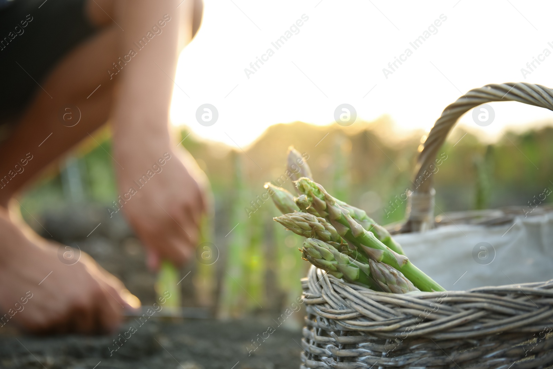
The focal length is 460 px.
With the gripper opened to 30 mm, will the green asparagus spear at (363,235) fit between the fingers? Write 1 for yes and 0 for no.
1
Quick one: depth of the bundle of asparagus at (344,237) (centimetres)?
About 33.5 cm.
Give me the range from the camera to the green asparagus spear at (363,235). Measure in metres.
About 0.319 m.
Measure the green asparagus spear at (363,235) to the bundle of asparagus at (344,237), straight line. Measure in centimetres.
About 1.9 cm.
